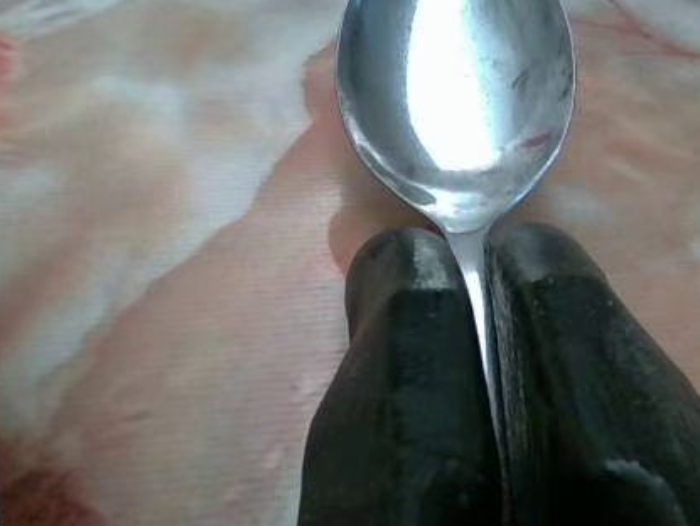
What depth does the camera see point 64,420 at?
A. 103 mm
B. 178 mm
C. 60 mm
A
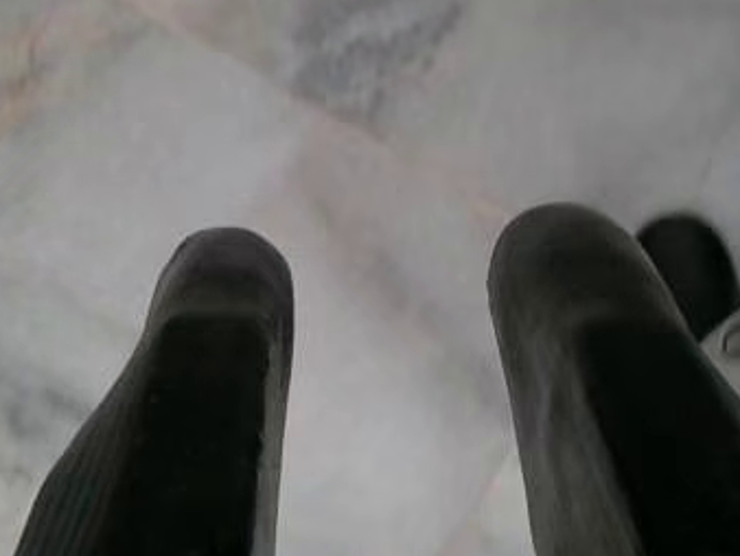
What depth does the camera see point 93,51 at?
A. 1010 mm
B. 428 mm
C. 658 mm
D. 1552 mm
C
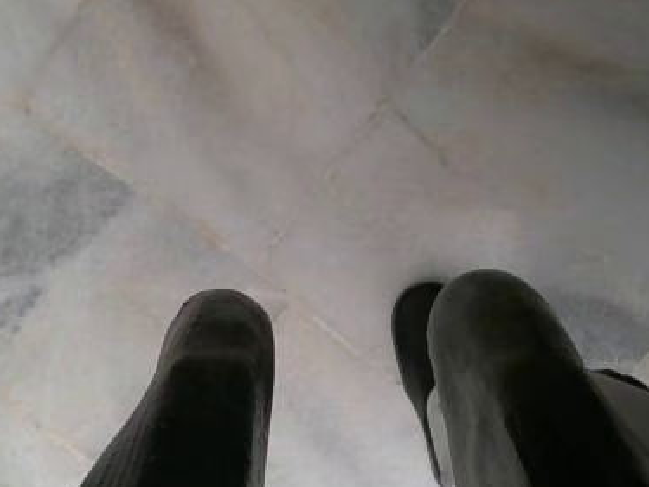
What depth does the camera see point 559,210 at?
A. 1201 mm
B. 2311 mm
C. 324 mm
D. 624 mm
D
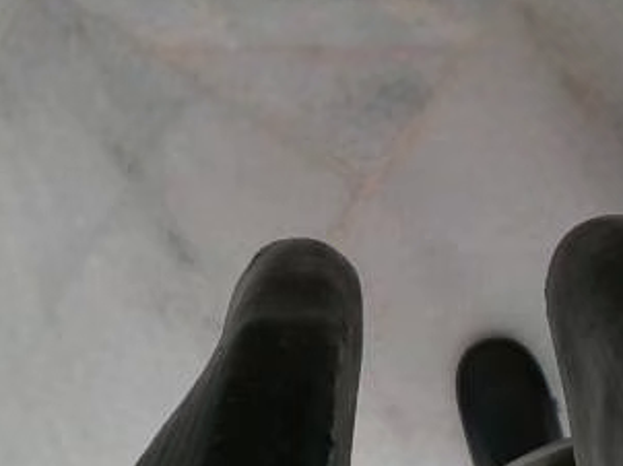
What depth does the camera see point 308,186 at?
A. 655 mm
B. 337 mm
A
